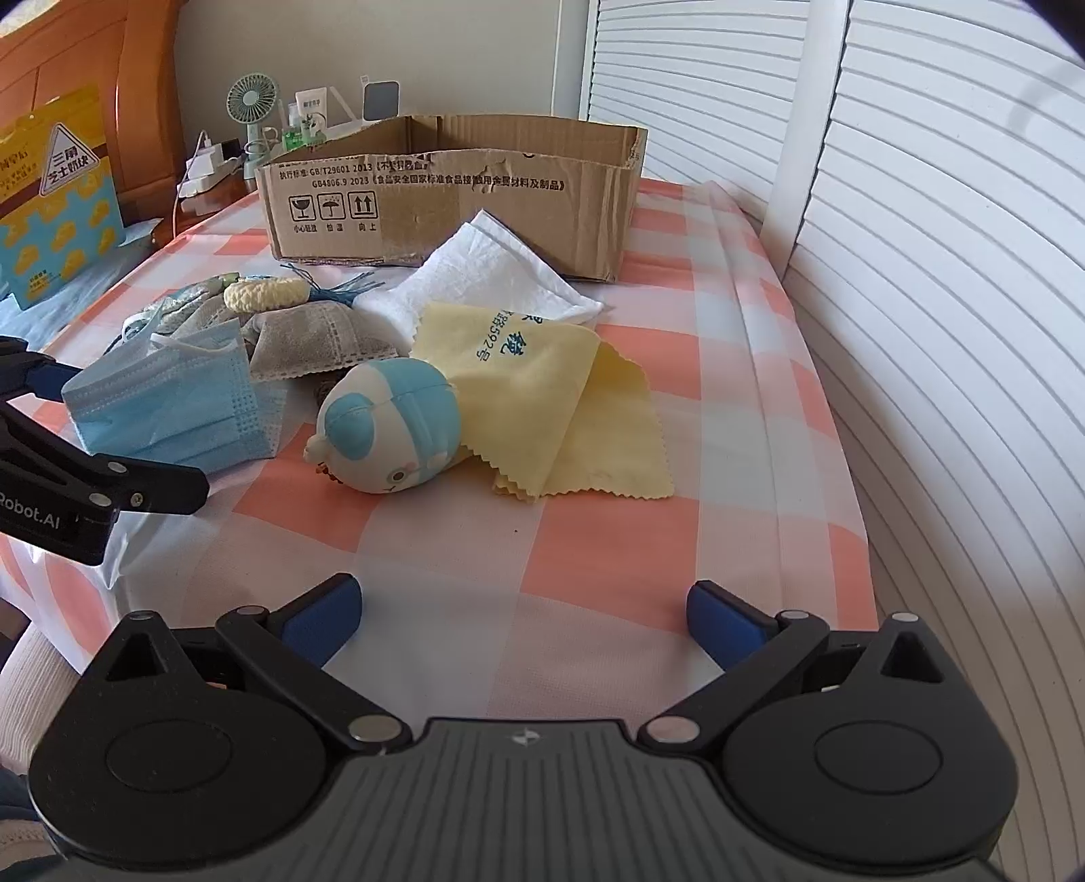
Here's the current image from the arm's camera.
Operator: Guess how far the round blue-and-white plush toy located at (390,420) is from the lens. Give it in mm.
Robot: 150 mm from the camera.
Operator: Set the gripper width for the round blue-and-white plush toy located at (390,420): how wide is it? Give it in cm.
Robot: Maybe 4.7 cm.
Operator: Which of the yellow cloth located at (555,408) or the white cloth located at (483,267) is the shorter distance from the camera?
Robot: That's the yellow cloth.
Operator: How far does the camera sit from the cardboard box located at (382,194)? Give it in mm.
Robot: The camera is 275 mm from the cardboard box located at (382,194).
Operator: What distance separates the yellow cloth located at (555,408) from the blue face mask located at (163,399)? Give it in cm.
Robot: Close to 16.1 cm.
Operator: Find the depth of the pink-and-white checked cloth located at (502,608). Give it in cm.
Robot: Its depth is about 14.7 cm.
